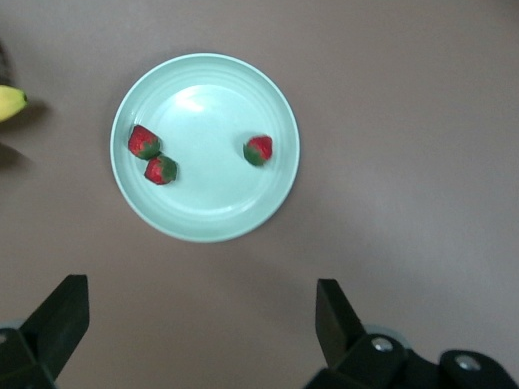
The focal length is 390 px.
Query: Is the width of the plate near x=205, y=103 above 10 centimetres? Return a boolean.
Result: true
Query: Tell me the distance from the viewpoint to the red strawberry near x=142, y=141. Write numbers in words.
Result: forty centimetres
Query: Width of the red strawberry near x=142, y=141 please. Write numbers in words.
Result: three centimetres
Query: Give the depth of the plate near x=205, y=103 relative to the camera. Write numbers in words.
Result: forty-two centimetres
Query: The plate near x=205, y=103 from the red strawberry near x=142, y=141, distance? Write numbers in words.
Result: eight centimetres
